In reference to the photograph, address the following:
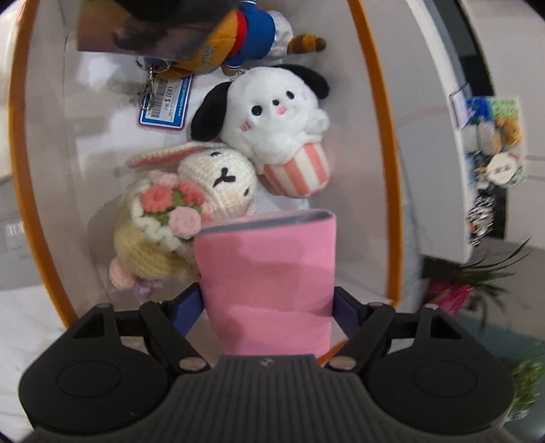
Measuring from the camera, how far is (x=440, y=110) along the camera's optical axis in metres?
0.746

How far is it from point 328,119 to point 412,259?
51.97 inches

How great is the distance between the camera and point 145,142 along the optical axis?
0.174 meters

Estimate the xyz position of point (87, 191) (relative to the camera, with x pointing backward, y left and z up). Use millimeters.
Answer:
(-157, 137, 29)

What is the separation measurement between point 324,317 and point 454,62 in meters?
1.328

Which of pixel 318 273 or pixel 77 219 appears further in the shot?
pixel 77 219

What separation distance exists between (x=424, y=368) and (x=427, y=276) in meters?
1.557

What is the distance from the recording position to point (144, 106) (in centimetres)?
16.6

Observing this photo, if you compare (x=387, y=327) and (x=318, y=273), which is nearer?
(x=387, y=327)

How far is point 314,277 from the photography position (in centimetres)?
11.4

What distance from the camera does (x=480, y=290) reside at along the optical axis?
1.017 meters

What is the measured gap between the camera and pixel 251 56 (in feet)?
0.544

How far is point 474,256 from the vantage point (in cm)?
109.1

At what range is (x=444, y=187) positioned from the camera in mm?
929

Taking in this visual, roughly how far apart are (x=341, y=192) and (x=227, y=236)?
108 mm

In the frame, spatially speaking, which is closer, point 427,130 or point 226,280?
point 226,280

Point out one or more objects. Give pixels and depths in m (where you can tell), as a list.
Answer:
- white dog plush [273,112]: 0.155 m
- pink folded pouch [266,273]: 0.112 m
- tagged keyring [167,102]
- crochet bunny [204,184]: 0.155 m

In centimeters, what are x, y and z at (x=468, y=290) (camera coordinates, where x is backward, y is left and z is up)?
(-126.6, -131.9, -40.1)
